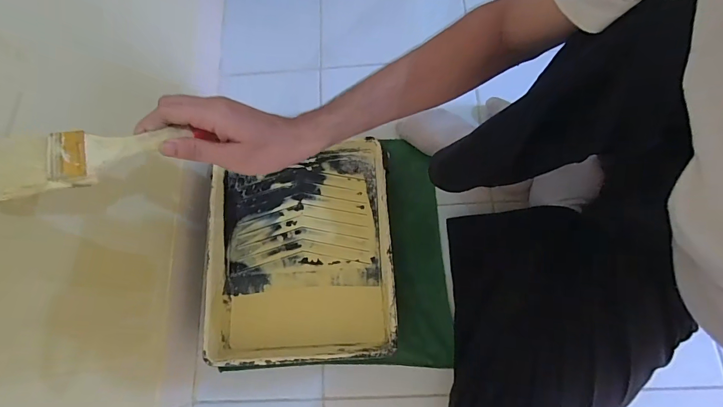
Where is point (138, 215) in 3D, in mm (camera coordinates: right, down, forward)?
(-289, 15, 494)

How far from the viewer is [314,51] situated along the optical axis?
2.560 feet

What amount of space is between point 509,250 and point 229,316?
457mm

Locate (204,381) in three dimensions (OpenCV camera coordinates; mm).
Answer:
(-244, 276, 593)

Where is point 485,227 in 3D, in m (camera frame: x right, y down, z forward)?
(0.201, 0.039, 0.618)

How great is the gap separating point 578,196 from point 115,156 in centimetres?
60.7

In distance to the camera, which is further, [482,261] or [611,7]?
[482,261]

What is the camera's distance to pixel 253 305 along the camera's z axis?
61.8cm

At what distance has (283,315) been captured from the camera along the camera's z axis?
0.61 m

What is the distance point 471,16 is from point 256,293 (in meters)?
0.50

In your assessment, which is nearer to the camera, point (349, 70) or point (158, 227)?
point (158, 227)

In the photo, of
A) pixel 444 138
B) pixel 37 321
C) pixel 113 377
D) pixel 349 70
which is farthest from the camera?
pixel 349 70

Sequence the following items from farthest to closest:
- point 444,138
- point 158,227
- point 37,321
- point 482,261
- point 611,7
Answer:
point 444,138 > point 482,261 > point 158,227 > point 37,321 > point 611,7

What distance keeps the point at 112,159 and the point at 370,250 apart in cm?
39.1

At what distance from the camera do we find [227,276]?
0.62m

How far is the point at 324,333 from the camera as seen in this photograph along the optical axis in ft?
1.99

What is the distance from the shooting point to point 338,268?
61.8 cm

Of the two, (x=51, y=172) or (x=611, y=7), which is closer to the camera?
(x=611, y=7)

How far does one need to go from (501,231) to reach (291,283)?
0.35 metres

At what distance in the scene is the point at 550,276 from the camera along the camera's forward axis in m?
0.58

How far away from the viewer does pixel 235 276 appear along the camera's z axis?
62.2 cm

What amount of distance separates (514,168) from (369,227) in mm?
244

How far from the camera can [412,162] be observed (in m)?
0.68
